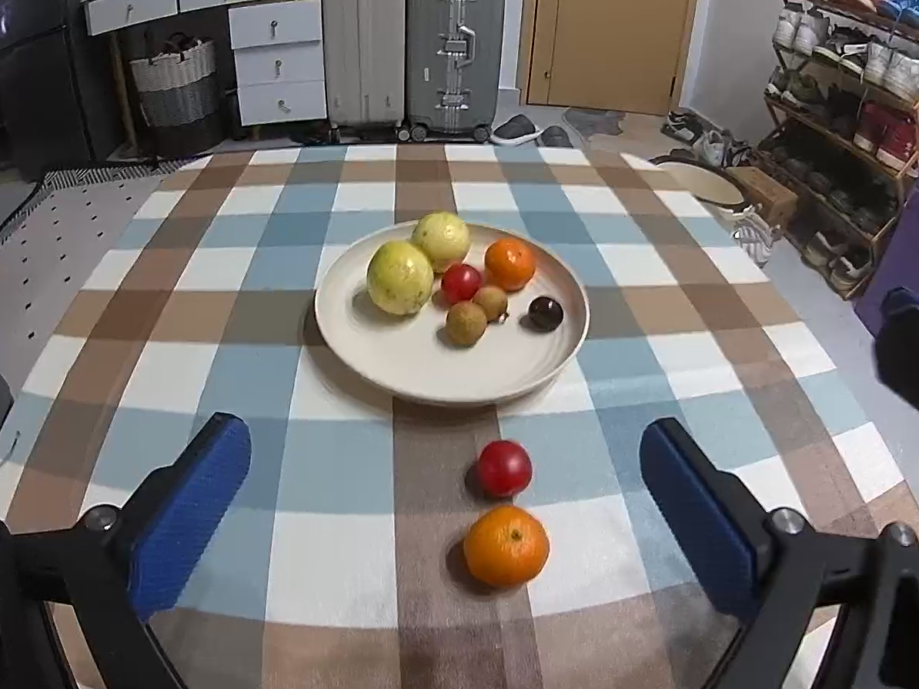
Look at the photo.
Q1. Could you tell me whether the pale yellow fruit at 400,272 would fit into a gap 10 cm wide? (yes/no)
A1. yes

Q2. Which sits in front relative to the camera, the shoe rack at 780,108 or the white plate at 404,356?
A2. the white plate

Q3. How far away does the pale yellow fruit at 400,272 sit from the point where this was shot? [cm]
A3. 34.8 cm

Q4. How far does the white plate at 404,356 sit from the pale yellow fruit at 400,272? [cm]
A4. 6.1 cm

